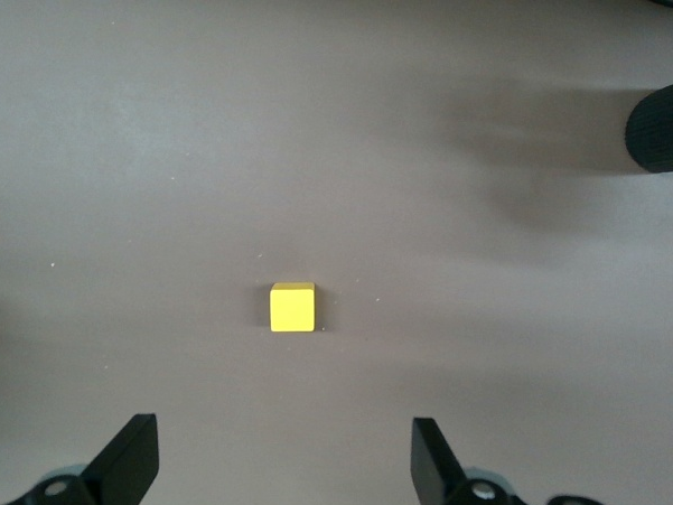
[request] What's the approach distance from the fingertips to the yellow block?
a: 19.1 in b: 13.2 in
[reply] b
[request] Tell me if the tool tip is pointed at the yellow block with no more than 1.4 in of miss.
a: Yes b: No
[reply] a
